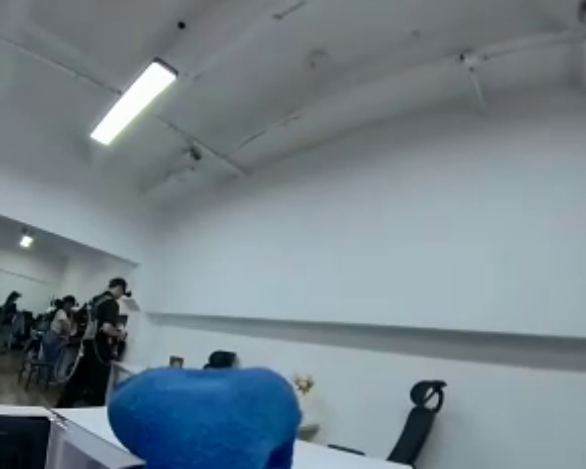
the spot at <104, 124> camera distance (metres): 2.3
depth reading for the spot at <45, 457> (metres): 0.2
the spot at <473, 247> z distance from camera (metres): 1.8
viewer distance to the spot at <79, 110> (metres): 2.9
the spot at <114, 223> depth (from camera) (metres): 3.6
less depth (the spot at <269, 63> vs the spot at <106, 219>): spot at <269, 63>
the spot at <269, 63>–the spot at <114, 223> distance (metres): 2.8
